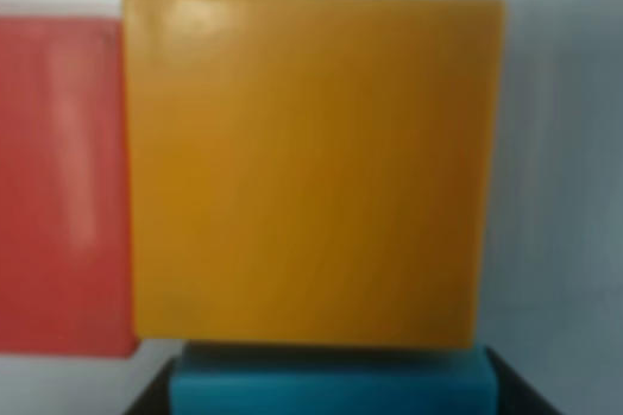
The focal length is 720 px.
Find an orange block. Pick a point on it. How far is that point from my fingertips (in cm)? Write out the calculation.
Where the fingertips would meet: pixel (313, 387), depth ≈ 12.0 cm
Orange block: pixel (310, 131), depth ≈ 8.0 cm
Forward = object depth - fingertip depth = 8.0 - 12.0 = -4.0 cm
Right of the fingertips ≈ -0.1 cm
Down from the fingertips ≈ -3.8 cm
Total distance = sqrt(forward^2 + right^2 + down^2) = sqrt((-4.0)^2 + (-0.1)^2 + (-3.8)^2) = 5.5 cm
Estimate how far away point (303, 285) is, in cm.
8.5
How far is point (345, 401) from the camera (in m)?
0.091
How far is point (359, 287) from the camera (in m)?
0.085
